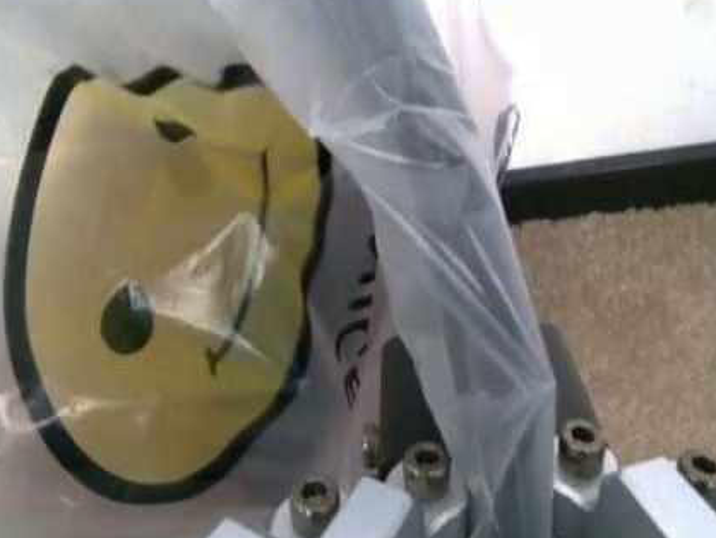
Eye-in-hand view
<question>What depth would a depth sensor at the camera report for the spot at column 708, row 379? Roughly is fine. Don't use digits.</question>
<answer>forty centimetres</answer>
<question>I wonder if the spot at column 658, row 240 is further away from the camera than the spot at column 689, row 418.</question>
<answer>yes</answer>
<question>How far into the scene is the spot at column 686, row 382, counting from the camera? Roughly is fine. Don't use digits.</question>
<answer>forty-one centimetres</answer>
<question>Estimate depth: the spot at column 614, row 136. Roughly is fine. Don't use digits.</question>
<answer>forty-three centimetres</answer>
<question>Give an estimate of the distance between the spot at column 552, row 216 and the spot at column 689, row 418. Roughly is fine. Don't use digits.</question>
<answer>seventeen centimetres</answer>
<question>Report the depth value at the spot at column 552, row 216. Roughly is fine. Don't use digits.</question>
<answer>forty-nine centimetres</answer>
